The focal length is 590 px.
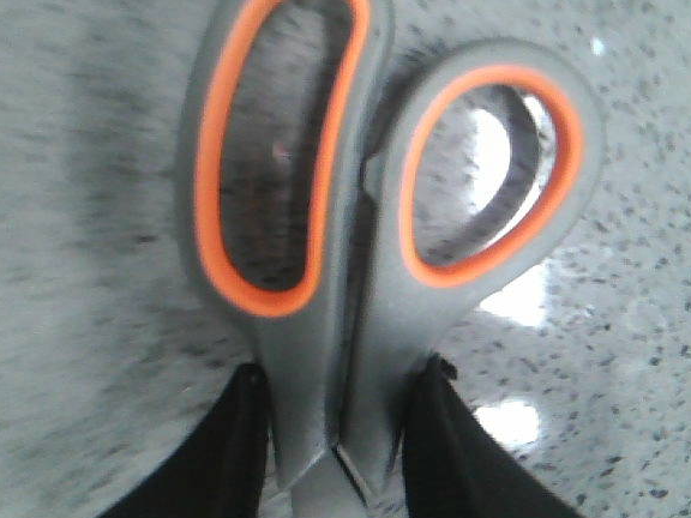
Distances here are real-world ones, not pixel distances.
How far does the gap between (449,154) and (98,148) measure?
0.260 ft

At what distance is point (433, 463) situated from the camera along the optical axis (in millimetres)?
90

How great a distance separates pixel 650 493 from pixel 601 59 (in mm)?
100

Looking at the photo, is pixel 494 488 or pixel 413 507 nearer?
pixel 494 488

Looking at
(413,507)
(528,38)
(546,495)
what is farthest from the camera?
(528,38)

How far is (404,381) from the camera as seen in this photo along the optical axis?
122 mm

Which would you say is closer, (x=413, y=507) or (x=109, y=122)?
(x=413, y=507)

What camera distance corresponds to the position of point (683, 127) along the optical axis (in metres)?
0.13

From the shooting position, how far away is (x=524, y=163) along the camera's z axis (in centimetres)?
13.1

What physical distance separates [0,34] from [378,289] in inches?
3.99

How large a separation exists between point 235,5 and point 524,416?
11.2 centimetres

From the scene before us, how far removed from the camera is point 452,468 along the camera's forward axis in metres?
0.08

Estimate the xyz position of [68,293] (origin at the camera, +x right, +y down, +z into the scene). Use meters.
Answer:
(-0.065, 0.008, 0.140)

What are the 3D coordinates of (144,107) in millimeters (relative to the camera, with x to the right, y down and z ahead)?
(-45, -34, 133)

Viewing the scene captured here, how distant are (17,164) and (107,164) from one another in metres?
0.02

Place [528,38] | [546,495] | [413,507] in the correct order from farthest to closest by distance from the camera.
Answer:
[528,38]
[413,507]
[546,495]

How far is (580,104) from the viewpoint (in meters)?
0.11

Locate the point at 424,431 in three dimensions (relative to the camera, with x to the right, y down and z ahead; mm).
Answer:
(13, 28, 96)

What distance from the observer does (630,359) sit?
5.39 inches

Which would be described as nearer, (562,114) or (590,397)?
(562,114)

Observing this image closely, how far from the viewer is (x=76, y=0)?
129mm

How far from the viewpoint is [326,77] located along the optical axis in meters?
0.13

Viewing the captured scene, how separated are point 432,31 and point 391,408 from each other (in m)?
0.08
